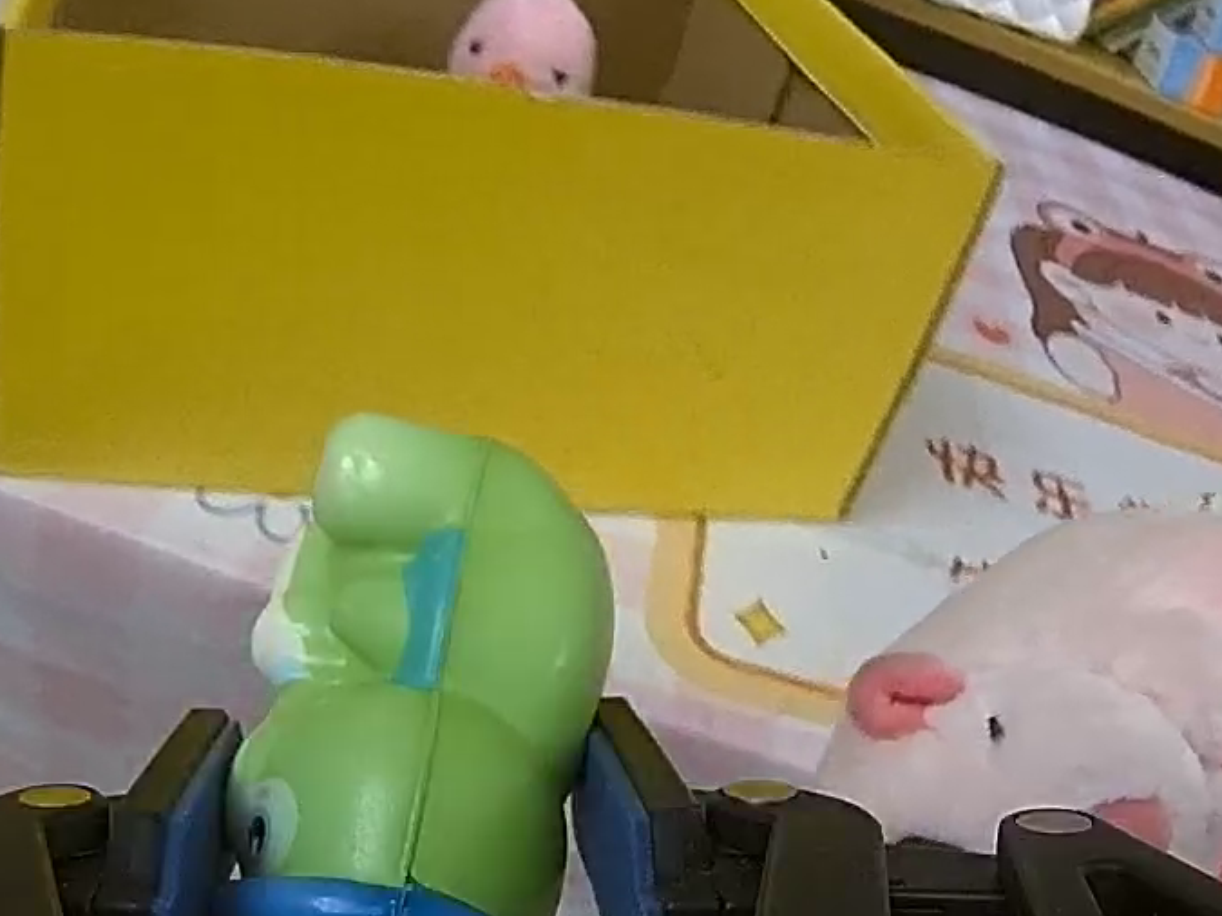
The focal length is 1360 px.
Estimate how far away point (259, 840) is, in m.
0.12
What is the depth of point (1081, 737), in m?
0.17
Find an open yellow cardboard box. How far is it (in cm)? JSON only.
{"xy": [467, 285], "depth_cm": 30.9}
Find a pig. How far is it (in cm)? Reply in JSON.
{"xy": [1101, 683], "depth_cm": 17.6}
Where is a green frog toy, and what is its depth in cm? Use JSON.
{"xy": [422, 701], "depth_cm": 13.1}
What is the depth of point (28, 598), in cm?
33.6
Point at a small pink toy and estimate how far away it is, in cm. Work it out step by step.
Location: (522, 40)
Edges: (463, 20), (597, 53)
Size in pixels = √((597 − 463)² + (53 − 20)²) = 138 px
Real size ≈ 4.5 cm
Depth = focal length × real size ÷ size in pixels = 1360 × 4.5 ÷ 138 = 44.3 cm
